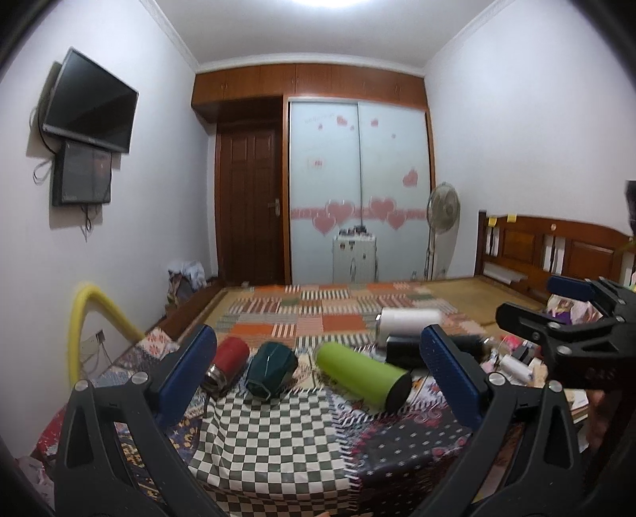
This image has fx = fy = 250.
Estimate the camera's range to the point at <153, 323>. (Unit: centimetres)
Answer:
147.6 centimetres
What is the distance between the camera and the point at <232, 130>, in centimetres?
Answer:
265.7 centimetres
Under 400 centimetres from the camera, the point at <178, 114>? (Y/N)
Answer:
Y
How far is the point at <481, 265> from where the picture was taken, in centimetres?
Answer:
160.2 centimetres
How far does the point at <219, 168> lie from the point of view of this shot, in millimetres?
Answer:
2719 millimetres
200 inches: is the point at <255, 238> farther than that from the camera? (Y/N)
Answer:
N
